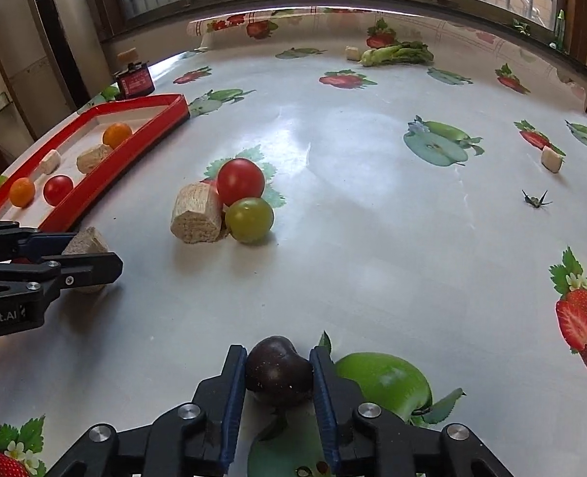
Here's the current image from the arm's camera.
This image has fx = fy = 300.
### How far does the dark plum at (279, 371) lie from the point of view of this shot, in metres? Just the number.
0.105

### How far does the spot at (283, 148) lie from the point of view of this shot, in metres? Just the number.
0.242

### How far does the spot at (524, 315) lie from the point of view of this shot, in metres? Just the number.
0.129

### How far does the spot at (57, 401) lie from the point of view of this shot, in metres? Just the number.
0.110

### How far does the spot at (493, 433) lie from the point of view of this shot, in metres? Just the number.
0.092

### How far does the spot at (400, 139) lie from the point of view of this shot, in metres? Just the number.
0.247

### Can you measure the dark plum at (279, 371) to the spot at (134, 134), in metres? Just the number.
0.246

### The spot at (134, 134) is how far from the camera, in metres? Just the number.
0.239

